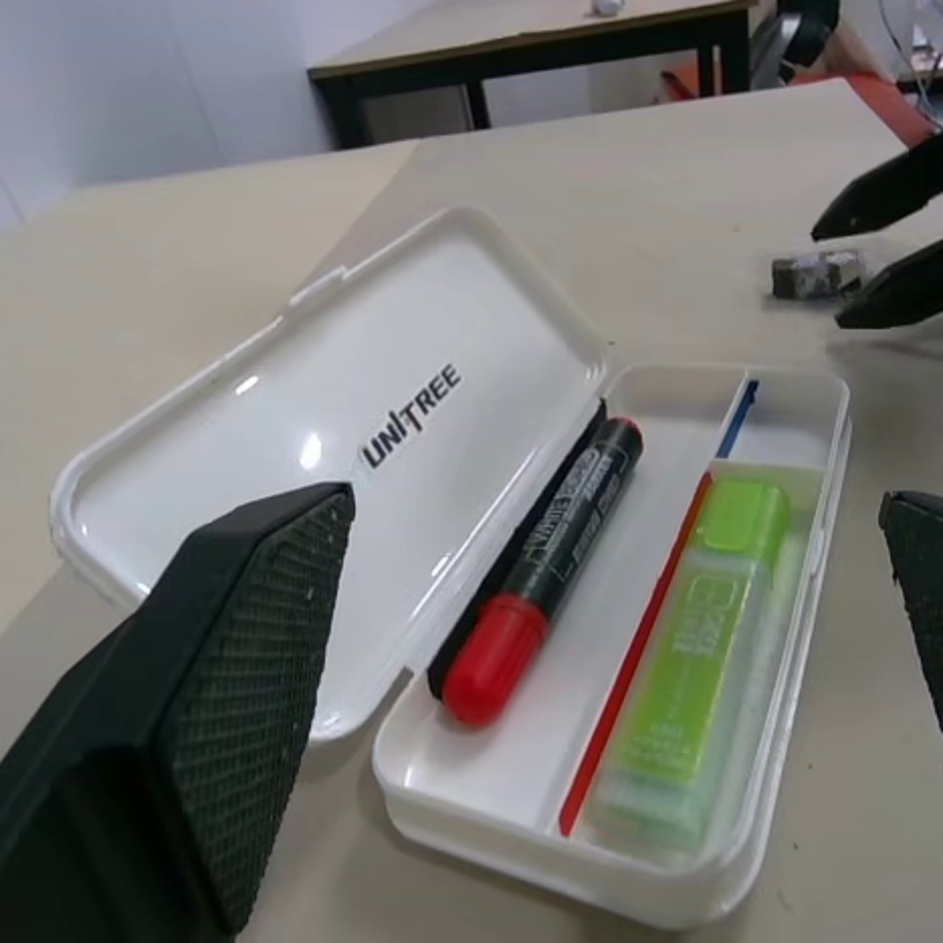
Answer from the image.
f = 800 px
Prompt: To shrink the gap between the lime-green highlighter near column 655, row 790 and the red marker near column 511, row 631, which way in the picture should the lime-green highlighter near column 655, row 790 be slid, left or right?
Response: left

Prompt: To guide a person at the camera from the red marker near column 511, row 631 to the lime-green highlighter near column 655, row 790, do I say go right or left?
Response: right

Prompt: When a scanner sweeps this picture from top to bottom, does it reach the UNITREE lettering near column 408, row 418 earlier than the lime-green highlighter near column 655, row 790?
Response: yes

